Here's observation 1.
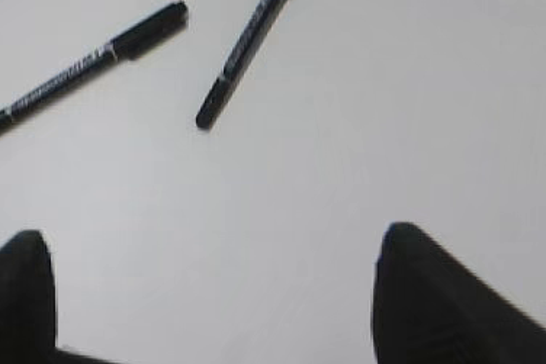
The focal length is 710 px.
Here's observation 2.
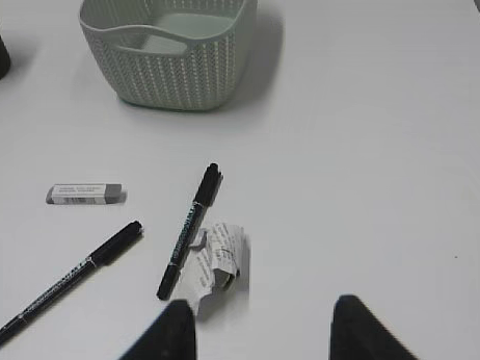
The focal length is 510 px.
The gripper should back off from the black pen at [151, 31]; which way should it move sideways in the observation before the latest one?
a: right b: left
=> a
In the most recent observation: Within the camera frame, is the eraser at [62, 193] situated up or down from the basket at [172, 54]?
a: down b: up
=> a
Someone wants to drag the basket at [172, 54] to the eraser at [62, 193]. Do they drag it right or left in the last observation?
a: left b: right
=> a
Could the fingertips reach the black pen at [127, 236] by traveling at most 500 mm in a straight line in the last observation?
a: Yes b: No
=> a
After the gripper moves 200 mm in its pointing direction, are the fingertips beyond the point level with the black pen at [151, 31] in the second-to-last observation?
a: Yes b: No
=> b
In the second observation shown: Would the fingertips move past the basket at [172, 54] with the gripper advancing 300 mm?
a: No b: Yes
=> a
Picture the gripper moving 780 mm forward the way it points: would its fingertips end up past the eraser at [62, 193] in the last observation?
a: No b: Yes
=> b
